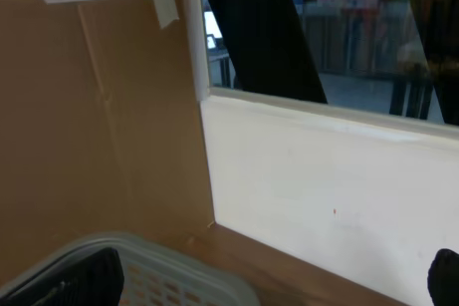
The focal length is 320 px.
Question: how far forward along the approach axis is the grey basket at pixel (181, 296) relative to the finger tips
[inches] A rough figure will do.
Answer: 9 inches

Question: lateral offset of the grey basket from the end effector's fingertips. [inches] A rough figure will do.
Answer: left by 5 inches

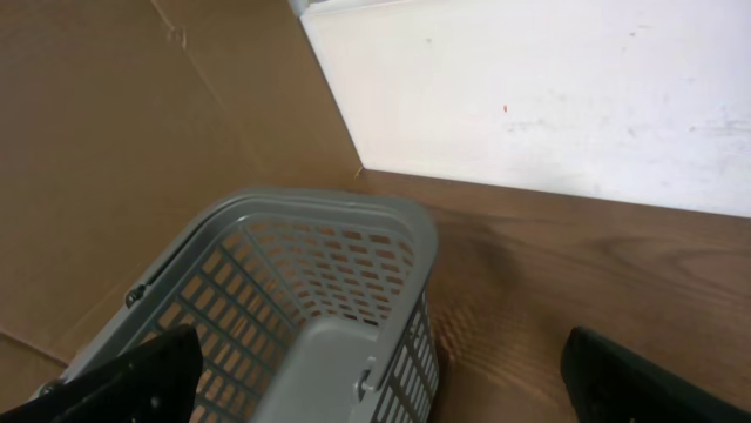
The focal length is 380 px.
Question: how far forward along the approach axis is the grey basket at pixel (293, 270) relative to the finger tips
[inches] A rough figure will do.
Answer: 14 inches

Question: lateral offset of the grey basket from the end effector's fingertips. [inches] A rough figure will do.
Answer: left by 5 inches

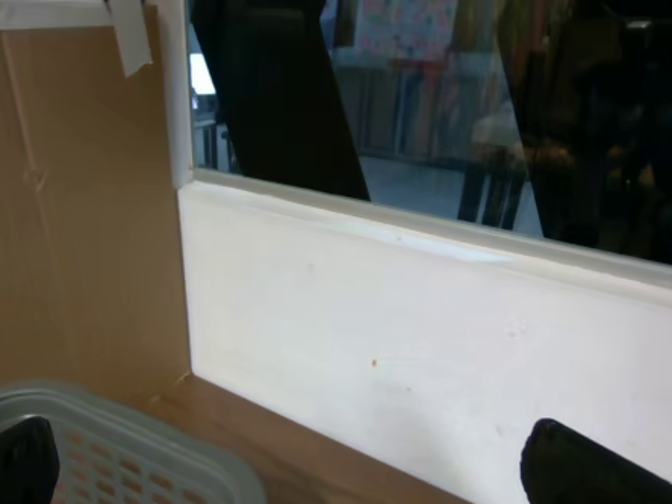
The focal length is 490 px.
Question: how far forward along the approach axis is the grey basket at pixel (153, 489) relative to the finger tips
[inches] A rough figure will do.
Answer: 9 inches

Question: lateral offset of the grey basket from the end effector's fingertips. [inches] A rough figure will do.
Answer: left by 4 inches

